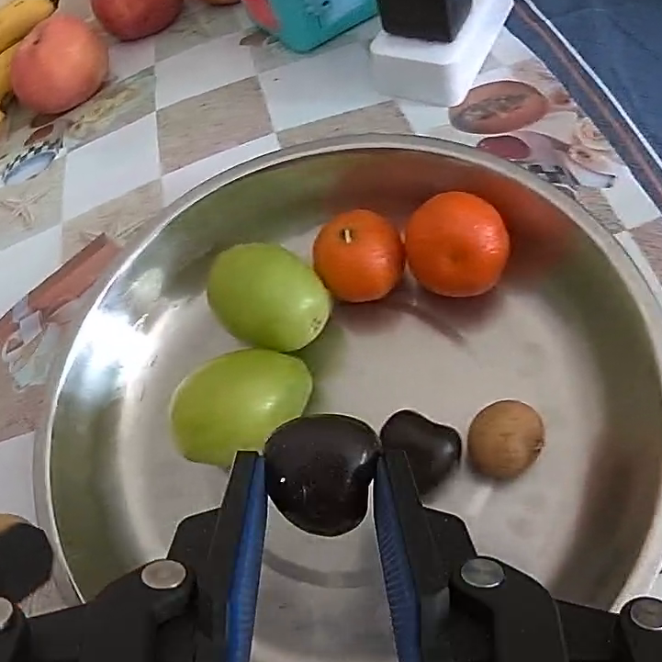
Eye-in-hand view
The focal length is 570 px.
If the gripper traveled in a straight line from the camera to each object, which trip would be longer, the dark fruit at column 323, row 456 or the orange fruit at column 455, row 237?
The orange fruit

If paper is unrolled rightward across the image from beyond both, which of the orange fruit at column 455, row 237 or the dark fruit at column 323, row 456 vanishes under it second?
The orange fruit

Two claims: the dark fruit at column 323, row 456 is to the left of the orange fruit at column 455, row 237, or the dark fruit at column 323, row 456 is to the right of the orange fruit at column 455, row 237, from the camera's view. Which direction appears in the false claim: right or left?
Right

Someone ordered these by distance from the lens, farthest first: the orange fruit at column 455, row 237, then the dark fruit at column 323, row 456. Is that wrong or correct?
Correct

Going from the bottom of the image toward the top, which do you get to later: the dark fruit at column 323, row 456 or the orange fruit at column 455, row 237?
The orange fruit

If a crop mistakenly cut the part of the metal bowl at column 573, row 336 out of the photo, which half was kept, left or right?
Left

